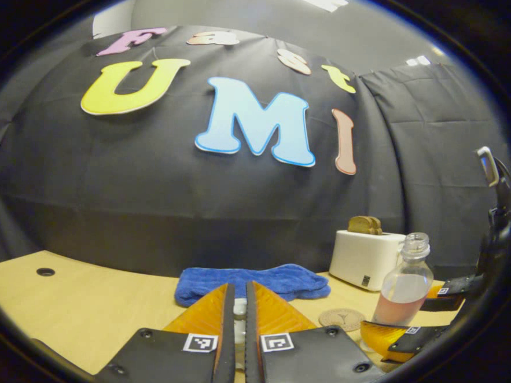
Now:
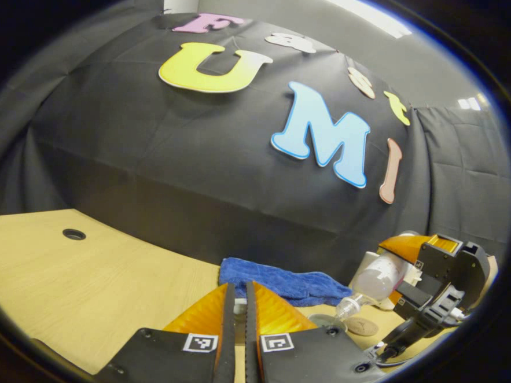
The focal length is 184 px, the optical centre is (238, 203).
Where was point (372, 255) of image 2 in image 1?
[344, 234]
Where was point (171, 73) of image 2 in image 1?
[91, 102]
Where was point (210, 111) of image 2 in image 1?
[133, 130]
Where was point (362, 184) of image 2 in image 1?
[311, 162]
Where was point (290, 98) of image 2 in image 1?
[212, 94]
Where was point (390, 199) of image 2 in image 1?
[351, 170]
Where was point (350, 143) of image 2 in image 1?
[287, 123]
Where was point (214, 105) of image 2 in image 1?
[136, 122]
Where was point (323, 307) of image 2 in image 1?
[298, 302]
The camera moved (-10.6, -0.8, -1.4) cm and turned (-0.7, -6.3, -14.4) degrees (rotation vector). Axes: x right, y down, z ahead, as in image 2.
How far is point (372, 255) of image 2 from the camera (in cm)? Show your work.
In image 1: (344, 234)
Lens distortion: too large to triangulate
Estimated depth ≈ 47.5 cm
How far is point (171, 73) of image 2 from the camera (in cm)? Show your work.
In image 1: (91, 102)
Lens distortion: too large to triangulate
Estimated depth ≈ 41.5 cm
